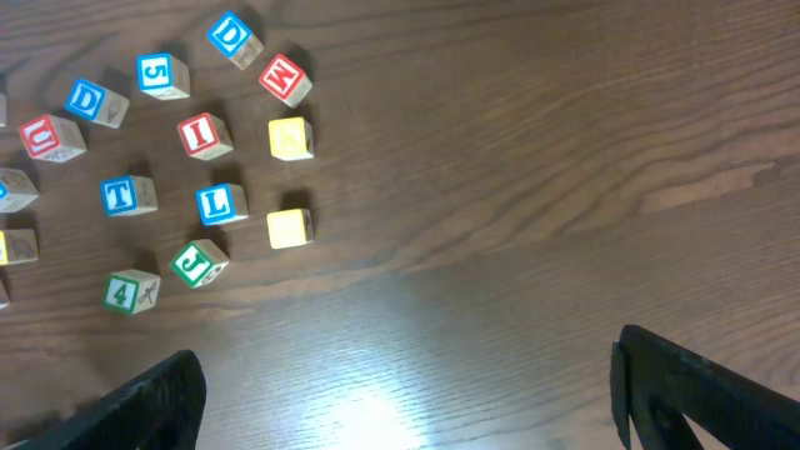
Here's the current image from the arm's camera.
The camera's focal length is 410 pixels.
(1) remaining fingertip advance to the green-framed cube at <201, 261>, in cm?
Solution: 23.2 cm.
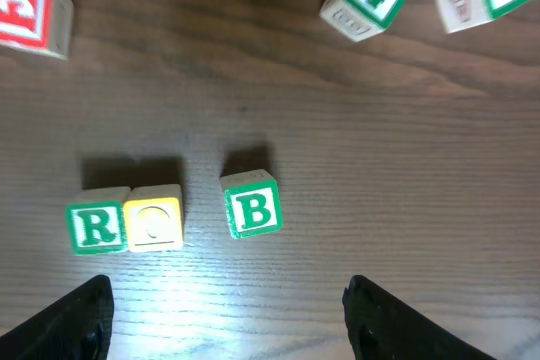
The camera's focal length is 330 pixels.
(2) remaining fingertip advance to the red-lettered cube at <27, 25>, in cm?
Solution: 9.5 cm.
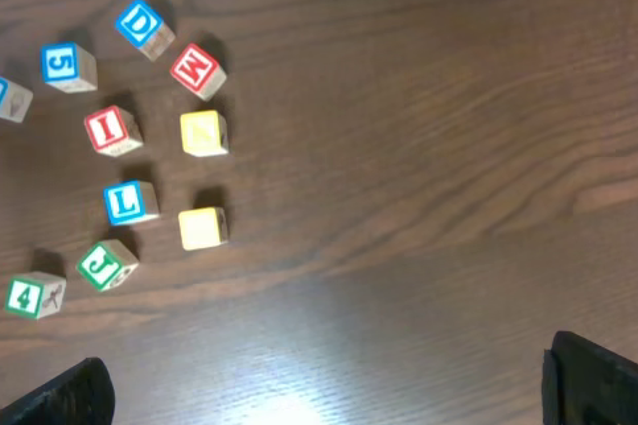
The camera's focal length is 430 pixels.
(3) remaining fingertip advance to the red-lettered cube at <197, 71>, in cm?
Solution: 29.2 cm.
